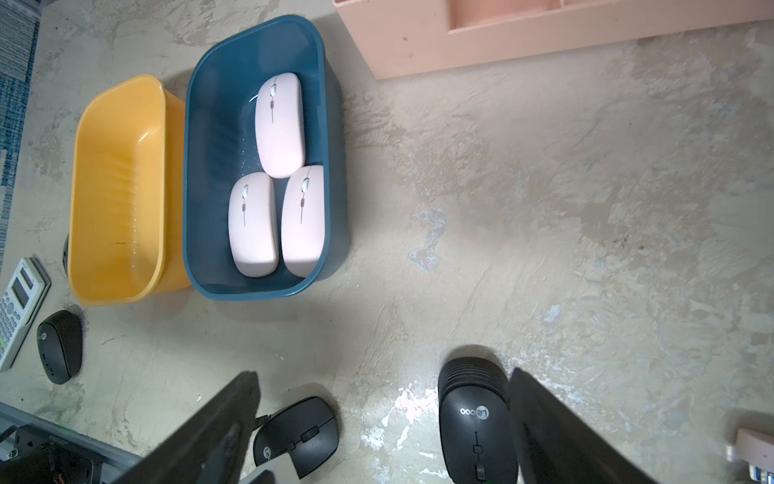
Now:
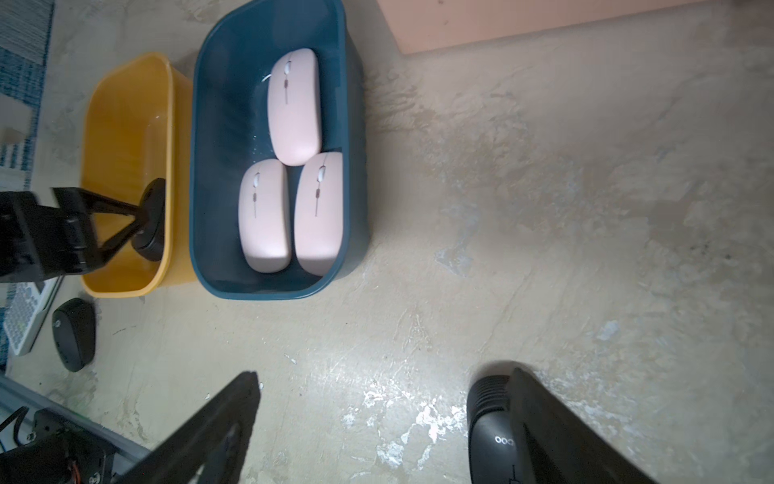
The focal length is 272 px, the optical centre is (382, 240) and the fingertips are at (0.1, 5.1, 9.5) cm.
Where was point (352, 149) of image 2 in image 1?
[331, 163]
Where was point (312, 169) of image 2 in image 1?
[297, 180]
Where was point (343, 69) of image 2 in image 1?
[323, 91]
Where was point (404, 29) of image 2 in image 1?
[377, 58]
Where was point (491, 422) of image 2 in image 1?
[456, 397]
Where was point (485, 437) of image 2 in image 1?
[452, 411]
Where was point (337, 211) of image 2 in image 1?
[320, 218]
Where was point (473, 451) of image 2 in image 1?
[443, 425]
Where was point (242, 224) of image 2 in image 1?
[232, 232]
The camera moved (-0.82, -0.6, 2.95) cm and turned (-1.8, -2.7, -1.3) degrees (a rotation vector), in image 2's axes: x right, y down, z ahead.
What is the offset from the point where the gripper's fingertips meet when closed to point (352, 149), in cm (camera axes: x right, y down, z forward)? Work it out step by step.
Match in image 1: (331, 163)
Lens distortion: small
With the camera's turn undone = (331, 163) rotated by (1.8, 2.7, 1.3) degrees = (346, 153)
Shift in x = 346 - 352 = -6 px, too small to triangulate
Depth by eye ≈ 20.8 cm
Right of the camera ≈ -2.3 cm
Down from the camera ≈ -6.4 cm
From the fingertips = (right, down, depth) - fingertips = (-2.3, -6.4, 20.8) - (0.1, 5.1, 9.5) = (-2.4, -11.5, 11.3) cm
Would the fingertips close on that exact spot? no
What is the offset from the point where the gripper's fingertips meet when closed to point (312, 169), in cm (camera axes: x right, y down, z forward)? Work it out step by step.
Match in image 1: (297, 180)
Lens distortion: small
With the camera's turn undone = (297, 180) rotated by (1.8, 2.7, 1.3) degrees = (312, 170)
Shift in y = 170 - 169 = 1 px, too small to triangulate
Depth by eye ≈ 26.1 cm
Right of the camera ≈ -6.7 cm
Down from the camera ≈ -6.3 cm
From the fingertips = (right, down, depth) - fingertips = (-6.7, -6.3, 26.1) - (0.1, 5.1, 9.5) = (-6.8, -11.4, 16.6) cm
Would the fingertips close on that exact spot? no
